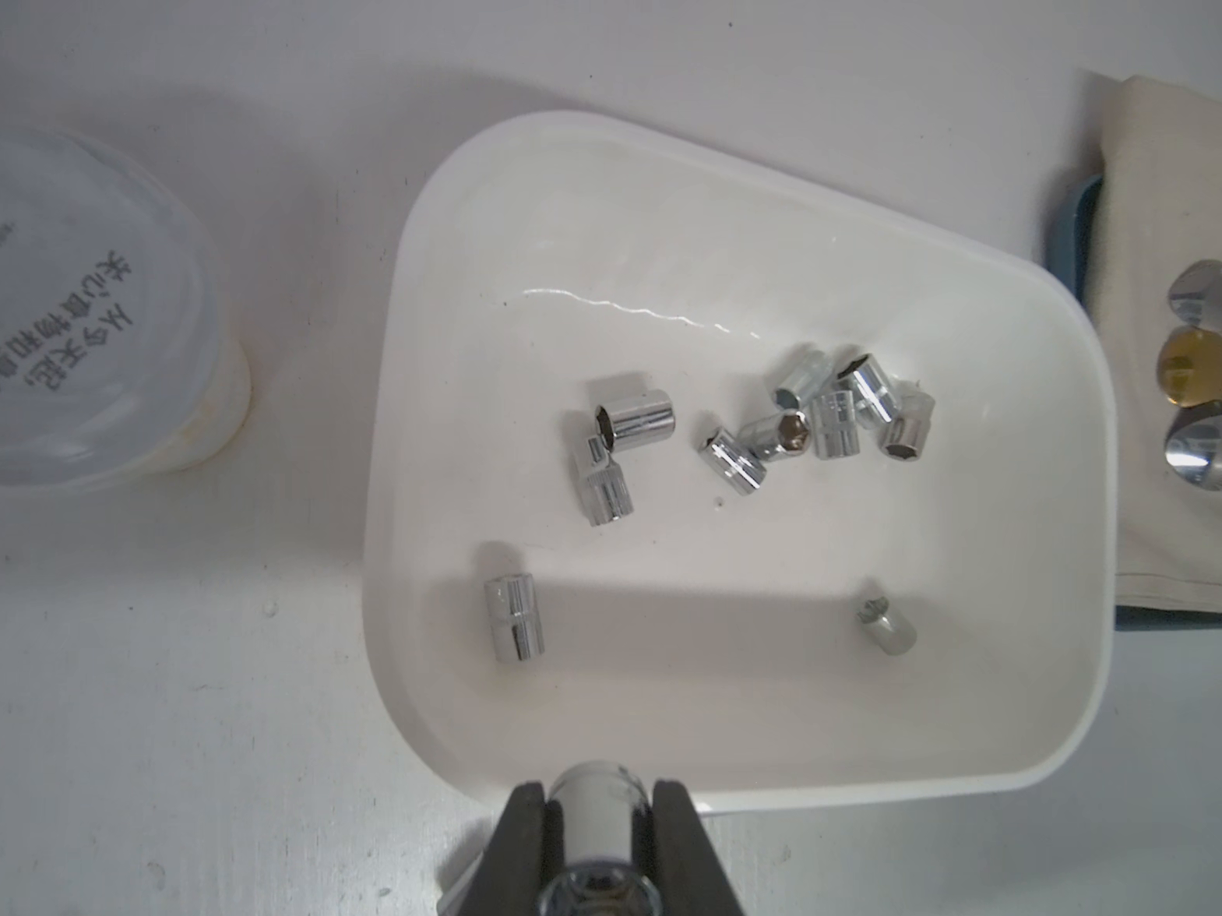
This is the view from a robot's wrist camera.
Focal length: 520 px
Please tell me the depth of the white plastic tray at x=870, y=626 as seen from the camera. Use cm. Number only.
23.2
